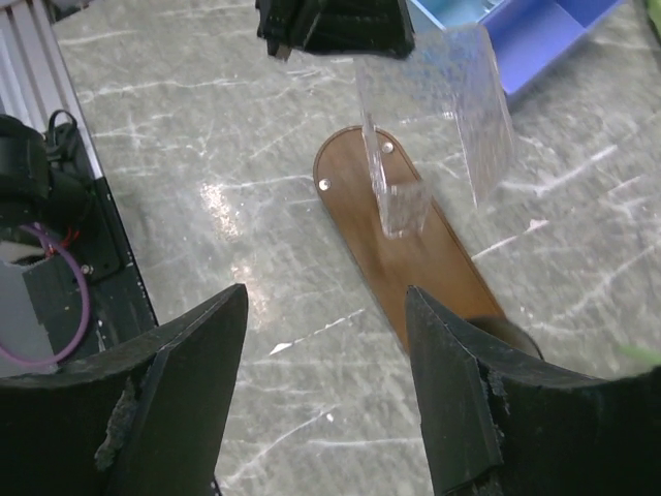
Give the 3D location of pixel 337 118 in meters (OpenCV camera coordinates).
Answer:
(-0.001, -0.147, 0.469)

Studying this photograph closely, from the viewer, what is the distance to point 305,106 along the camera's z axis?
47.5cm

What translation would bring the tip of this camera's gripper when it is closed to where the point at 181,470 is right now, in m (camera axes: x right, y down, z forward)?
(-0.029, 0.031, -0.061)

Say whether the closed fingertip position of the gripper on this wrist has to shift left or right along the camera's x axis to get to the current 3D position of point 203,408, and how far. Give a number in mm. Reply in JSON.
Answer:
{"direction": "left", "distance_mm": 28}

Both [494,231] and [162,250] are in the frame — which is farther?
[162,250]

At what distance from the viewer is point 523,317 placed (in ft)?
1.36

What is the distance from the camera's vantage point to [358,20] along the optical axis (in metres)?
0.22

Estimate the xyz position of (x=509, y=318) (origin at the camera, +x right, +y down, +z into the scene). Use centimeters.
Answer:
(17.7, 7.5, 41.6)

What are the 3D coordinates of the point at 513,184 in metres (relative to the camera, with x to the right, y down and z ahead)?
(0.191, -0.066, 0.438)

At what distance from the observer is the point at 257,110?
48.0 centimetres

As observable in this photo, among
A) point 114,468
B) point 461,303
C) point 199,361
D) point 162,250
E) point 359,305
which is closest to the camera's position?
point 114,468

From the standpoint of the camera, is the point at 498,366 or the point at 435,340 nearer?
the point at 498,366

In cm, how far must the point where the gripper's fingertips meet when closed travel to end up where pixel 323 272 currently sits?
29.2

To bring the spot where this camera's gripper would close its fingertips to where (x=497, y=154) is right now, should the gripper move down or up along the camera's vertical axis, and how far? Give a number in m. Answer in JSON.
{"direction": "up", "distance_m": 0.075}

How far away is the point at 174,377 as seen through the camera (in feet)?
0.28

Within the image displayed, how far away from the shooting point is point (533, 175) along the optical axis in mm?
438

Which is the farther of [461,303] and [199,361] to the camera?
[461,303]

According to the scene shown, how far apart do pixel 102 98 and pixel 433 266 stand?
1.477 ft

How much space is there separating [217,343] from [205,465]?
31 millimetres

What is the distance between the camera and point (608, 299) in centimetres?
41.0

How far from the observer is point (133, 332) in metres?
0.45

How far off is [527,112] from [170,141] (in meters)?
0.41

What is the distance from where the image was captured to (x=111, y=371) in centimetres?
7.1

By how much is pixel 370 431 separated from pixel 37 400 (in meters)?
0.41

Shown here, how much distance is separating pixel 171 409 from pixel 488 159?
0.24 m

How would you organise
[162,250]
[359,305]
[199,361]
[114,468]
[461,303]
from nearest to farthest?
1. [114,468]
2. [199,361]
3. [461,303]
4. [359,305]
5. [162,250]

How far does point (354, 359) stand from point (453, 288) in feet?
0.41
